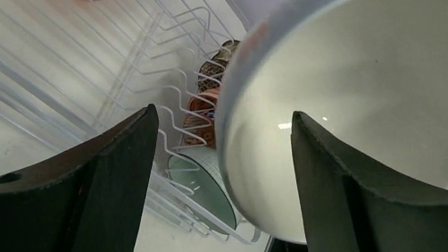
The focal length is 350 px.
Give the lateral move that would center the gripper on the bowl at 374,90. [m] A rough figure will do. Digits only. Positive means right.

+0.08

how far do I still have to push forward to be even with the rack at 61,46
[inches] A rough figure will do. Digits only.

7

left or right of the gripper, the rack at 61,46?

left

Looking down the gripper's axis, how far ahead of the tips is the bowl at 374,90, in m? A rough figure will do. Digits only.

0.03

